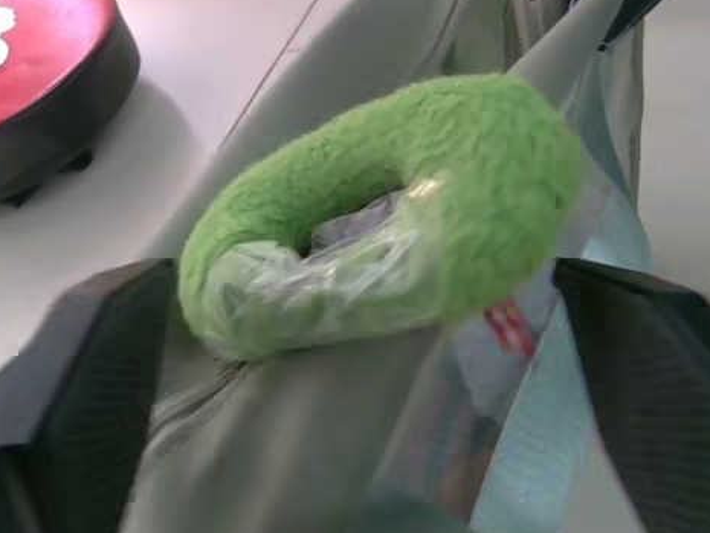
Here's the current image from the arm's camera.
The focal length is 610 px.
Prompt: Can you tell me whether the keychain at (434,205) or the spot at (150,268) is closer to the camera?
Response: the keychain at (434,205)

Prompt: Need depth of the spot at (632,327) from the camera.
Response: 8.0 centimetres

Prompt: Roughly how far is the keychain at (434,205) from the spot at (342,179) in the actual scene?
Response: 2.1 centimetres

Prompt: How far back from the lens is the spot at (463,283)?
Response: 7.7 centimetres

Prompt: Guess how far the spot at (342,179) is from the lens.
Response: 9.4 centimetres

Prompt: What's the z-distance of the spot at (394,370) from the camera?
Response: 8.9 centimetres

